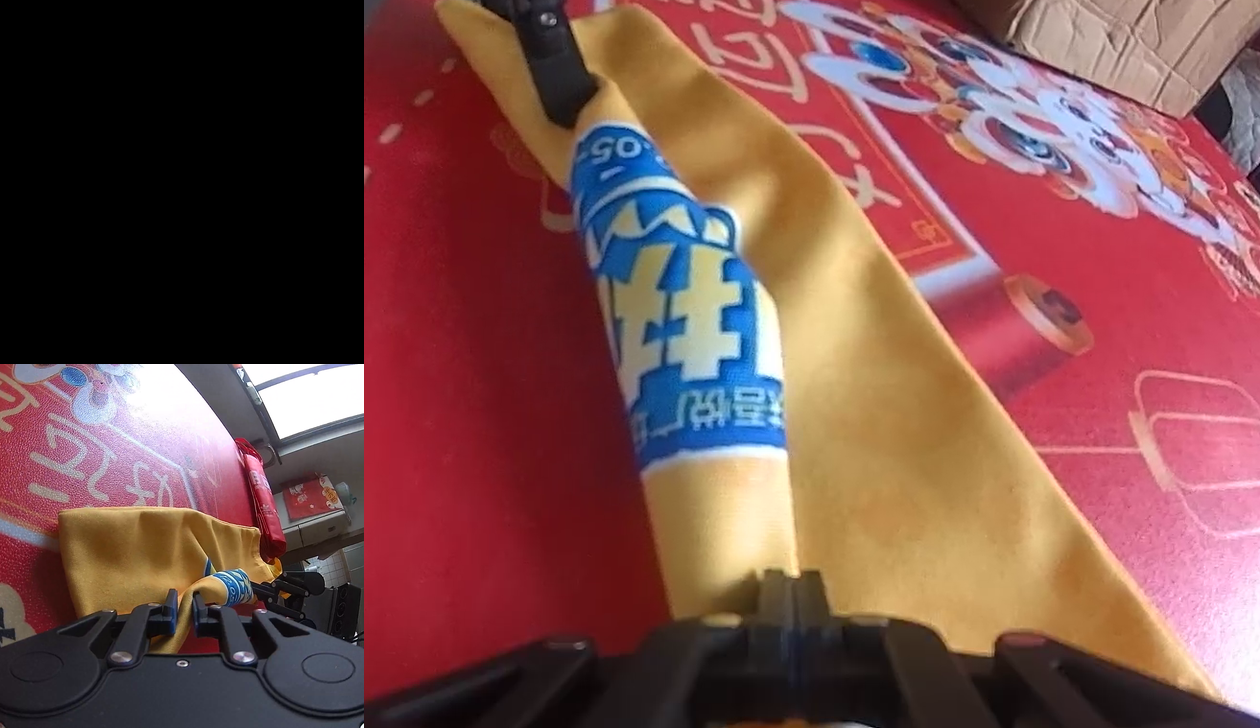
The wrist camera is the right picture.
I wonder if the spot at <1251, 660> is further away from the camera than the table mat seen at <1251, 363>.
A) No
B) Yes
A
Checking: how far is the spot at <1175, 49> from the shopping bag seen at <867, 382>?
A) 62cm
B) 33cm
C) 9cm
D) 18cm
A
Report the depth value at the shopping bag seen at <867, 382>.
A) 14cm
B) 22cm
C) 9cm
B
